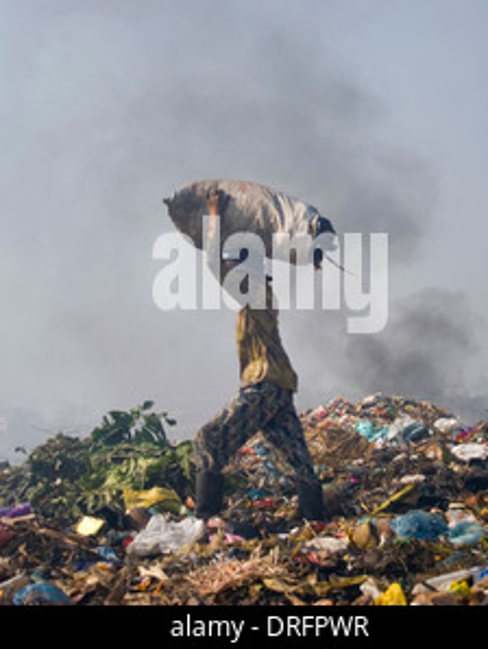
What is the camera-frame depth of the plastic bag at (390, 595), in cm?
357.4
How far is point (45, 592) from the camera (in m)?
3.895
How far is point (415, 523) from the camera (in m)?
4.678
